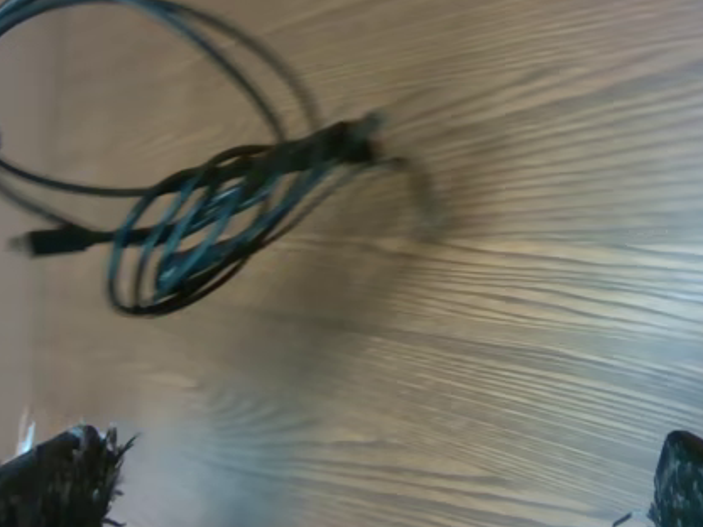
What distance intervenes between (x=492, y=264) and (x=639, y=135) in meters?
0.126

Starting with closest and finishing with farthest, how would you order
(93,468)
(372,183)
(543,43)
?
(93,468) < (543,43) < (372,183)

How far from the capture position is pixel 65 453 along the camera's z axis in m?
0.084

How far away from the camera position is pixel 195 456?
618 mm

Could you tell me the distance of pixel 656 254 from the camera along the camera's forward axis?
313 mm

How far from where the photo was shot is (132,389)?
0.716 metres

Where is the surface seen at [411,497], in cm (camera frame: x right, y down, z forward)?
(4.7, 18.1, 42.3)

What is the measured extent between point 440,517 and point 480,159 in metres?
0.267

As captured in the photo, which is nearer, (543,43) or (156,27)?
(543,43)

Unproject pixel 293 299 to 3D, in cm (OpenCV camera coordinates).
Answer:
(-5.4, 3.4, 52.4)

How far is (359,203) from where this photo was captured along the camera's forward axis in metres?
0.474

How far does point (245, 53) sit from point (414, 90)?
24.2cm

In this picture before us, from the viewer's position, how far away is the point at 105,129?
0.809m

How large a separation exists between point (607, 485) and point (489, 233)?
0.588ft

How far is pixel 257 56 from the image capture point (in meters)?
0.581

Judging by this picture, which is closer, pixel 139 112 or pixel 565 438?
pixel 565 438

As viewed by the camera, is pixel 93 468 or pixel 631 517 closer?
pixel 93 468

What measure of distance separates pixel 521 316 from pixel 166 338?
454 millimetres

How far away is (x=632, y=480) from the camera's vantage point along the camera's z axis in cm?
31.6

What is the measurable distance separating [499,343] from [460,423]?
0.067 metres

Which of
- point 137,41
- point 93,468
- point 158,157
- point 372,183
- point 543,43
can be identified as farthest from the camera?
point 137,41

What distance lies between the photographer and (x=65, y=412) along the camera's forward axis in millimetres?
850

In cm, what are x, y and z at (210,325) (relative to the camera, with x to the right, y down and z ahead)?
(-15.2, 6.7, 61.1)
